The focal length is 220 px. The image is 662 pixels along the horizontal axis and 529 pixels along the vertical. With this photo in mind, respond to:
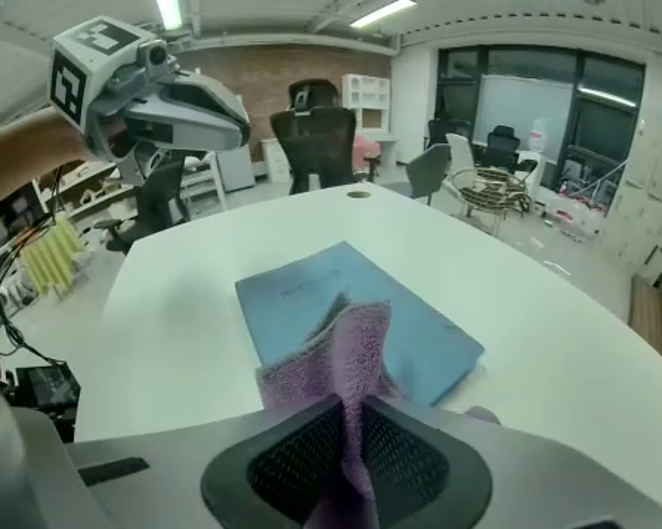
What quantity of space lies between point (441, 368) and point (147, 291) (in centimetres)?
35.1

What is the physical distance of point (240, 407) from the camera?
13.7 cm

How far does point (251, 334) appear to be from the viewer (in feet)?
0.589

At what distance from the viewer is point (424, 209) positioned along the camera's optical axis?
430mm

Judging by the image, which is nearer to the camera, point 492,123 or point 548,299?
point 548,299

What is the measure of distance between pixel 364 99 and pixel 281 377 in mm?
5264

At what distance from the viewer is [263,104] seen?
3.635 meters

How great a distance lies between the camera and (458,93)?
324.3cm

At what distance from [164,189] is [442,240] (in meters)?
1.582

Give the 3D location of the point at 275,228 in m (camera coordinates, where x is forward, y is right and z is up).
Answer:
(0.383, -0.095, 0.063)

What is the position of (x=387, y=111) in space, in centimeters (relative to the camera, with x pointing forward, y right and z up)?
(432.1, 116.7, 333.6)

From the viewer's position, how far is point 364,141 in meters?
3.595

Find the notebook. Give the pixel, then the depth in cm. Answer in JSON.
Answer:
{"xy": [309, 297], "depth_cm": 21.1}

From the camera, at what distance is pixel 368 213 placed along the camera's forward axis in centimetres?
41.8

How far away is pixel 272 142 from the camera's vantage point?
11.693ft

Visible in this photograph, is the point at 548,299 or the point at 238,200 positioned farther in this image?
the point at 238,200

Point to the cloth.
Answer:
(349,364)

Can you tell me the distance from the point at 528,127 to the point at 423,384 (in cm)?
426.5

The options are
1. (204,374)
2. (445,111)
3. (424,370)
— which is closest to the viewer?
(424,370)
